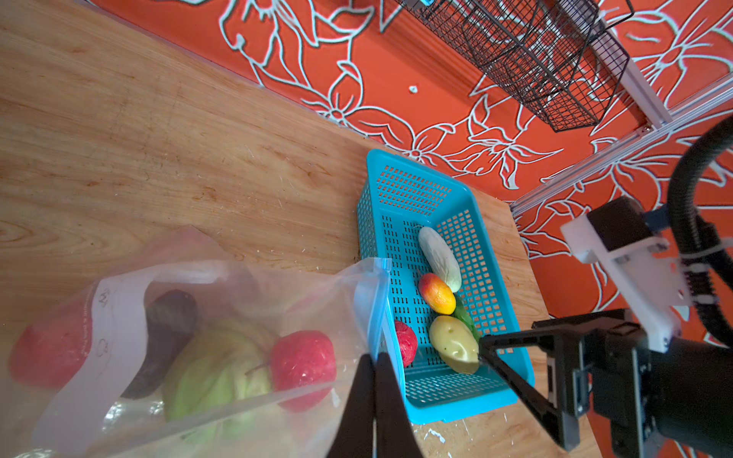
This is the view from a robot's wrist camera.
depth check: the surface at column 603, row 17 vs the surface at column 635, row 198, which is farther The surface at column 635, row 198
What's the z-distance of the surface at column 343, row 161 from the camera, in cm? 53.1 centimetres
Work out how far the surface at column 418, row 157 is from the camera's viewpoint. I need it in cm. 71.1 centimetres
